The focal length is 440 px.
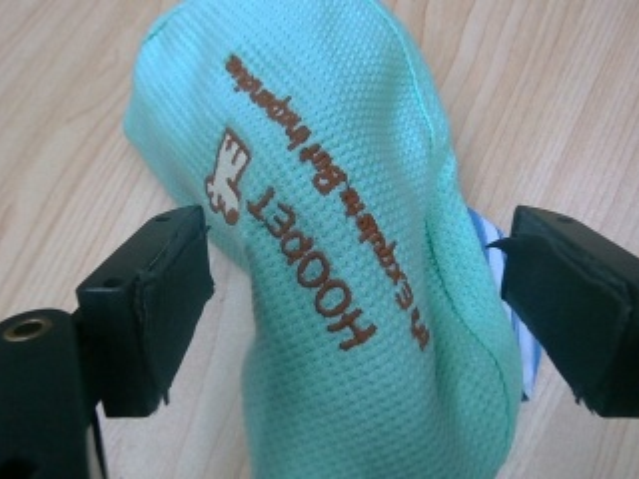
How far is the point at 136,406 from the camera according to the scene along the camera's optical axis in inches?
2.99

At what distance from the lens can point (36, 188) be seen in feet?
0.607

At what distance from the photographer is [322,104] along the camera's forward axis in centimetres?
11.1

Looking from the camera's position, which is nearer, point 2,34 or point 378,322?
point 378,322

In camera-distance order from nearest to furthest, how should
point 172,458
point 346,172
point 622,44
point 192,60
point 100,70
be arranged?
point 346,172, point 192,60, point 172,458, point 622,44, point 100,70

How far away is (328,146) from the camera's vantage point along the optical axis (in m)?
0.107

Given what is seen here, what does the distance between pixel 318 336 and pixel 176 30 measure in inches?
4.06

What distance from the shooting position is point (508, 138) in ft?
0.550

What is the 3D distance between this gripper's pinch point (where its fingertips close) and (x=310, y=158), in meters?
0.026

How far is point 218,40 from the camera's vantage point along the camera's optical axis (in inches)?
4.80

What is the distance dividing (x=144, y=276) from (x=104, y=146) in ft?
0.444

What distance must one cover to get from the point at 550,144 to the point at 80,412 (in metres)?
0.173

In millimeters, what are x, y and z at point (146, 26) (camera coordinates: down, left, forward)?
(-98, 79, 199)

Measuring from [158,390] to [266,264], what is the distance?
0.032m

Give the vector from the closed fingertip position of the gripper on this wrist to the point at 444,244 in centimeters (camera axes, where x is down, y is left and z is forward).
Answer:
(-0.1, -2.5, 1.6)

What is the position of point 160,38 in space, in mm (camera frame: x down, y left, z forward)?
(-62, 49, 135)

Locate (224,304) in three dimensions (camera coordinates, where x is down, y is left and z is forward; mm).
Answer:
(24, 35, 162)

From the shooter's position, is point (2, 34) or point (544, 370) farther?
point (2, 34)

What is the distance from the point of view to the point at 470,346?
120 millimetres

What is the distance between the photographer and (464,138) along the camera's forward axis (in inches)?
6.67

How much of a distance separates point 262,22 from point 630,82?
14.7cm

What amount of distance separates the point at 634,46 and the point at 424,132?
0.399ft

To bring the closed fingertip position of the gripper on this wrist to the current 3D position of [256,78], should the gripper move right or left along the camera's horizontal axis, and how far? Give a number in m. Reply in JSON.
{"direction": "left", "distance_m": 0.028}

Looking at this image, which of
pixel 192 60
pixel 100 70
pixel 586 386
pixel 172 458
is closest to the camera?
pixel 586 386

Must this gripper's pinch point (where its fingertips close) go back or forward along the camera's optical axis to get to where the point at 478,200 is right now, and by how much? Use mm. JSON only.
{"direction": "forward", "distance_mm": 51}

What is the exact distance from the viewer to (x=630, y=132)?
0.163 meters

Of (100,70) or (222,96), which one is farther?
(100,70)
